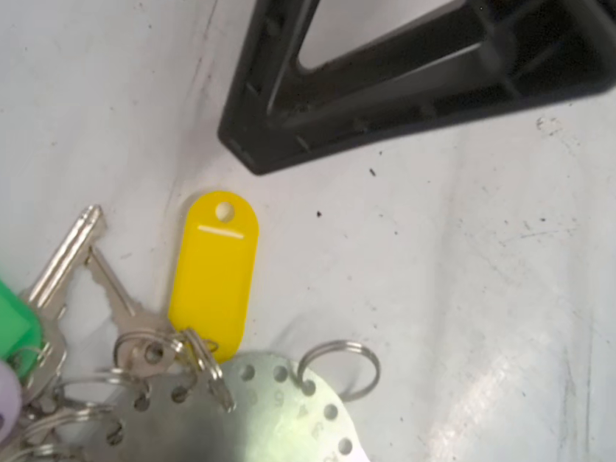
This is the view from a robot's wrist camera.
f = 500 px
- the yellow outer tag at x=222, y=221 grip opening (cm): 2.2
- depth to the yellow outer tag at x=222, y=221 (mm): 150
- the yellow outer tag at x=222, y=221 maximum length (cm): 4.1
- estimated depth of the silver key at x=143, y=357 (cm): 13.8
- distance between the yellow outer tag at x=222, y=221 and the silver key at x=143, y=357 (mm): 43
